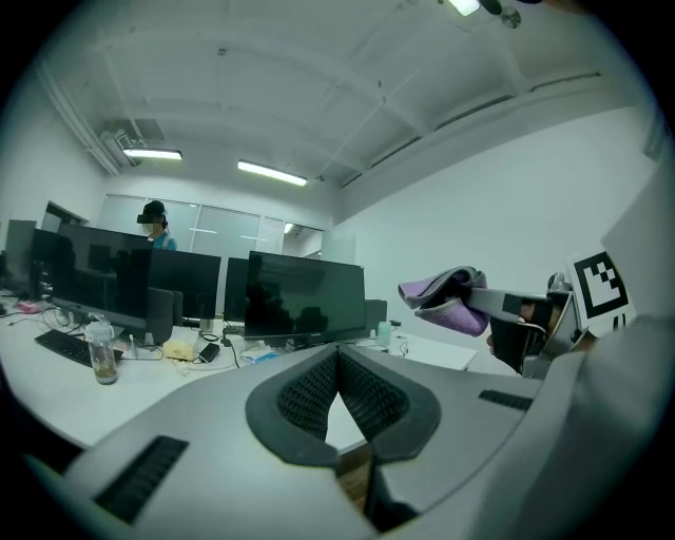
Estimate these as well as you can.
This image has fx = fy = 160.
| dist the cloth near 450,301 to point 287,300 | 2.1 feet |
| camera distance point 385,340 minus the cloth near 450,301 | 2.4 feet |
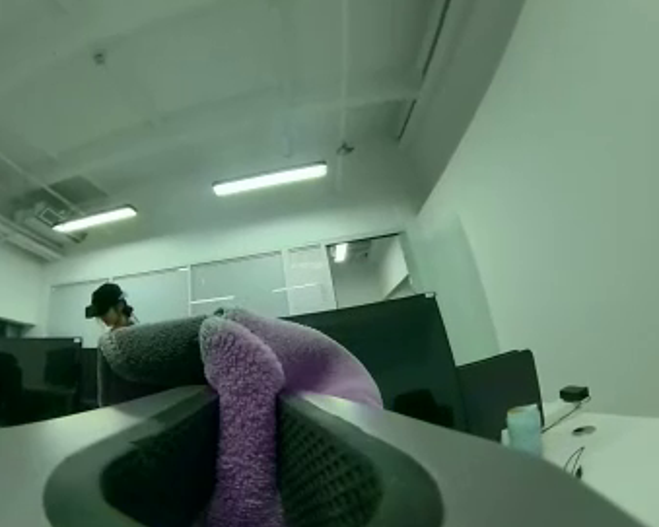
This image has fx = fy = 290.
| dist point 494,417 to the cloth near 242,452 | 3.1 feet |
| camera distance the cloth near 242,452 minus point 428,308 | -2.4 feet |
